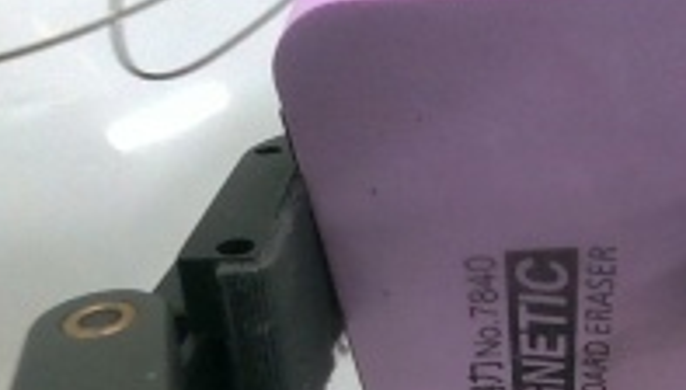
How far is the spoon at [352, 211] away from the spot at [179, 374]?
I can't find the spoon in this picture.

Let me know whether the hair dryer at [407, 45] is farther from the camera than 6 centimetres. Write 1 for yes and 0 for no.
I can't see the hair dryer here.

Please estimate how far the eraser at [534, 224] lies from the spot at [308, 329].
~3.0 centimetres

